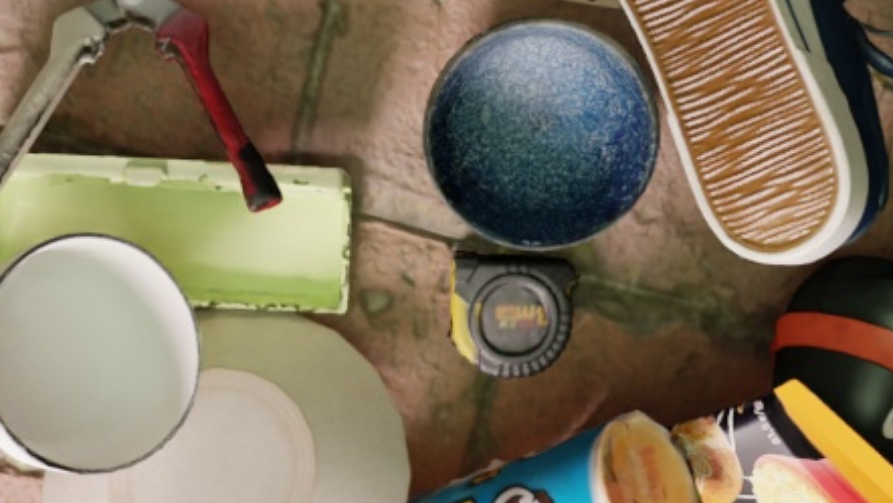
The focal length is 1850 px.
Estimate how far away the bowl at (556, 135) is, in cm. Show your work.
Edge pixels: (422, 135), (660, 135)
Physical size ~ 11.7 cm
Size in pixels = 660 - 422 = 238 px
Distance = focal length * physical size / size in pixels = 1850 * 11.7 / 238 = 90.9 cm
